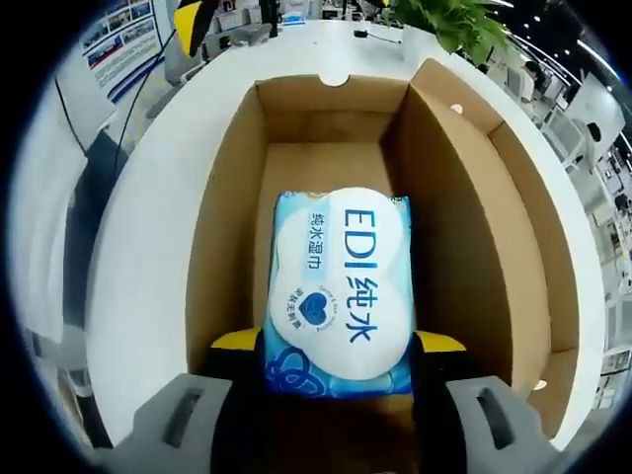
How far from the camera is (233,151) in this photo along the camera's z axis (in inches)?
4.83

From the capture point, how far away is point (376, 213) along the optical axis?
0.118 meters

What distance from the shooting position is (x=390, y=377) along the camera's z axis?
8.8 centimetres

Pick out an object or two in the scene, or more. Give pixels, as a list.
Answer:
- green plant [456,22]

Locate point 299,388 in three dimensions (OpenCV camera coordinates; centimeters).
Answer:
(-1.6, 7.8, 8.9)

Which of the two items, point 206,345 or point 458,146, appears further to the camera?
point 458,146

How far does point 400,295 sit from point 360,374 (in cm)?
4.5

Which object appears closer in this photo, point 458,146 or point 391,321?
point 391,321

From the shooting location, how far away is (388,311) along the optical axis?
0.097 m

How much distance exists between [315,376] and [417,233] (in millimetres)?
134

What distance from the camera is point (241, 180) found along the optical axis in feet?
0.465

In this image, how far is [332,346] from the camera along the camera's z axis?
9.0 centimetres

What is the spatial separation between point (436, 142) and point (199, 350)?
19.6 centimetres

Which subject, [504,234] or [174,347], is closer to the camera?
[504,234]

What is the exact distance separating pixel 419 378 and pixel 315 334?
52 millimetres

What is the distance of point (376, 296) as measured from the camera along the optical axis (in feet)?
0.326

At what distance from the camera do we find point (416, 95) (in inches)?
5.64

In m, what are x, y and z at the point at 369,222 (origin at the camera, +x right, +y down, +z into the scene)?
(0.023, -0.010, 0.116)
